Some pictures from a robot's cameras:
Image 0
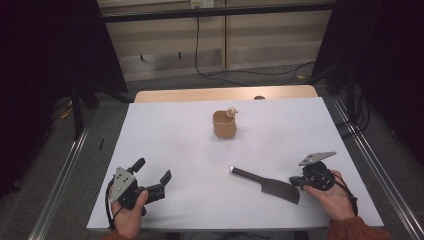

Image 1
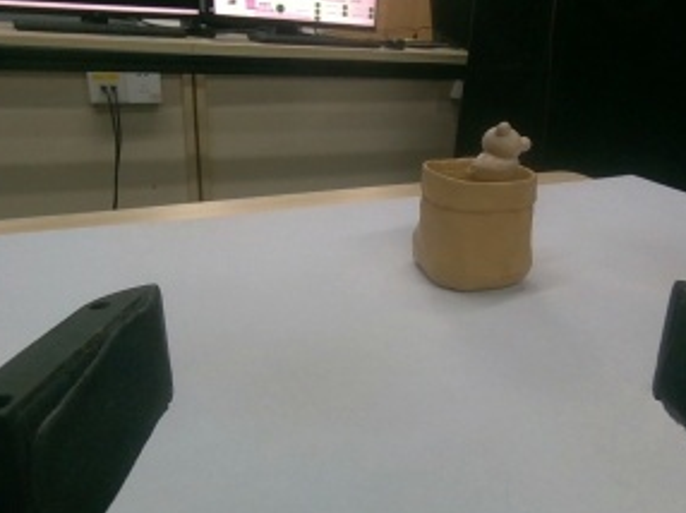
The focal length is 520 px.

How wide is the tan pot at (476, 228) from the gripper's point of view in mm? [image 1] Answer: 74
